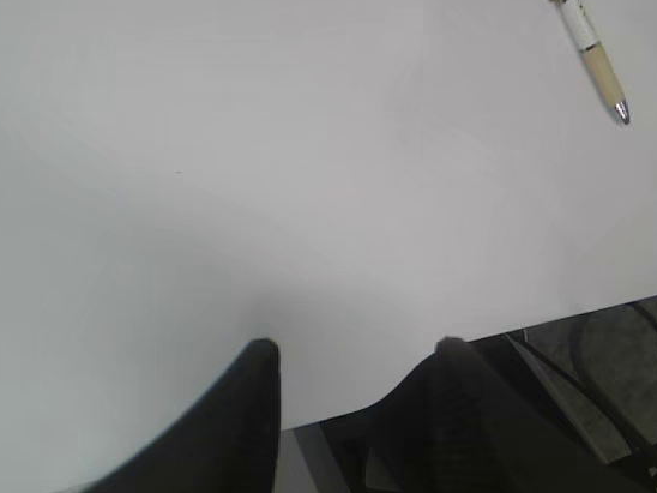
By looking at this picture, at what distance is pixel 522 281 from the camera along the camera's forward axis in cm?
34.8

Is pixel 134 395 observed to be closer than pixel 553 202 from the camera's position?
Yes

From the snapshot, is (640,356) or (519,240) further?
(640,356)

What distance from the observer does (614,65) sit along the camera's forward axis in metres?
0.343

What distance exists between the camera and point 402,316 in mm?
333

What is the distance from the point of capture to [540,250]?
34.8 centimetres

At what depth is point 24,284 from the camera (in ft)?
0.944

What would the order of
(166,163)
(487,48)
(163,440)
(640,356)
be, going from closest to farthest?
(163,440)
(166,163)
(487,48)
(640,356)

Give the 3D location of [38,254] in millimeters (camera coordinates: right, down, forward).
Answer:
(-138, 4, 288)

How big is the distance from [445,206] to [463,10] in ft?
0.355

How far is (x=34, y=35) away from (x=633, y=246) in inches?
13.75

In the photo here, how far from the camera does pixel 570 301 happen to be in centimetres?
35.7

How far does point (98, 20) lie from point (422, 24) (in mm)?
164

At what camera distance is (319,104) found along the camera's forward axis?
1.012 feet

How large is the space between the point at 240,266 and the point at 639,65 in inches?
10.37

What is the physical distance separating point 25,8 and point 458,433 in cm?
27.6

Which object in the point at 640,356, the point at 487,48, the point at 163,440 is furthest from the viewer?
the point at 640,356

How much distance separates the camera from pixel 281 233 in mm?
312

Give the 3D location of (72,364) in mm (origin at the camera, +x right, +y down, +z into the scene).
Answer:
(-125, 57, 297)

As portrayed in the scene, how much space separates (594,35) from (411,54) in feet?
0.358

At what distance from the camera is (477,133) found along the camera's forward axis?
0.330 metres

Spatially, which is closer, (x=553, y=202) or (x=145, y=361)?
(x=145, y=361)

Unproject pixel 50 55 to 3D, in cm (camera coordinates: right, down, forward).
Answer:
(-12.9, -8.9, 27.9)
